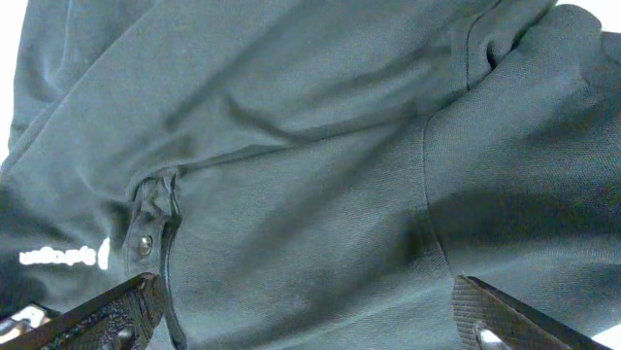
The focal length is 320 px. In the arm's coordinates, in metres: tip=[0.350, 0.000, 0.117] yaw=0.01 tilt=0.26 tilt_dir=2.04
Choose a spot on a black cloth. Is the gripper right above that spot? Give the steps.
Black cloth: at (352, 150)
Going straight down, the gripper lands at: (328, 199)
Error right in the image: about 0.014 m
Error up in the image: about 0.029 m
Image right, in the arm's axes = (cos(yaw), sin(yaw)) = (cos(0.01), sin(0.01)) = (1.000, 0.010)
Image up, in the arm's axes = (-sin(yaw), cos(yaw)) = (-0.010, 1.000)
Move = error right * image right + error up * image up = 0.014 * (1.000, 0.010) + 0.029 * (-0.010, 1.000) = (0.014, 0.029) m
Target = tip + move = (0.350, 0.000) + (0.014, 0.029) = (0.364, 0.029) m
Distance to move = sqrt(0.014^2 + 0.029^2) = 0.032 m
Lined up (within 0.02 m)? 0.032 >= 0.02, so no
